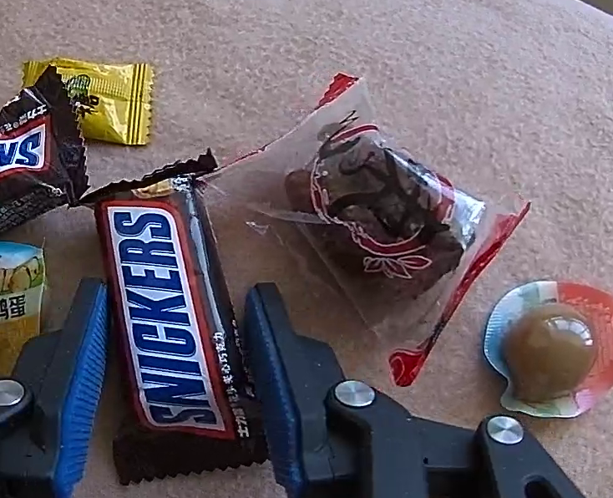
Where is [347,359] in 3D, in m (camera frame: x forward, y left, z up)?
(0.128, -0.011, -0.028)

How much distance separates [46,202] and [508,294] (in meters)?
0.127

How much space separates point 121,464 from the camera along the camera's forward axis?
0.108 meters

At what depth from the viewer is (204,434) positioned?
0.106m

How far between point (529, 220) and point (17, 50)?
0.181 metres

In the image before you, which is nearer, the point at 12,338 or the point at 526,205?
the point at 12,338

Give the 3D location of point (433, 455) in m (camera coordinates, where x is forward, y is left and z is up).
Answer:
(0.080, -0.023, -0.035)

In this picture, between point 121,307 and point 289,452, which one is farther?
point 121,307

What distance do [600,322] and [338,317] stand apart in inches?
2.88

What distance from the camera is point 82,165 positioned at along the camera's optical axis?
0.392 feet

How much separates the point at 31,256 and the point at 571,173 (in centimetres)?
16.4

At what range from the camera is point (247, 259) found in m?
0.134

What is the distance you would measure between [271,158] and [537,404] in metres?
0.097

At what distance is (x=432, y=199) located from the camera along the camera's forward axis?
0.109 metres

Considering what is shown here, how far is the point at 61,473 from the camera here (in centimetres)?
6.6

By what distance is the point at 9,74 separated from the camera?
147 mm

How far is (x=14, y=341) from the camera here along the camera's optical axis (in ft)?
0.337

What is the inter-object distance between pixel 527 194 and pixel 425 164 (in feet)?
0.116

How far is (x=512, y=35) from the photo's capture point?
17.7 cm

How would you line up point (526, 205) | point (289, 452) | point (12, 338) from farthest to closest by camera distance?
point (526, 205) > point (12, 338) > point (289, 452)

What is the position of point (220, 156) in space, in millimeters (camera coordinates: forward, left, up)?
(144, 25, 26)

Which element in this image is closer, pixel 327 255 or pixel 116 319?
pixel 116 319

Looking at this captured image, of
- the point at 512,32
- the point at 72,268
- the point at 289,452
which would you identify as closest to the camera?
the point at 289,452
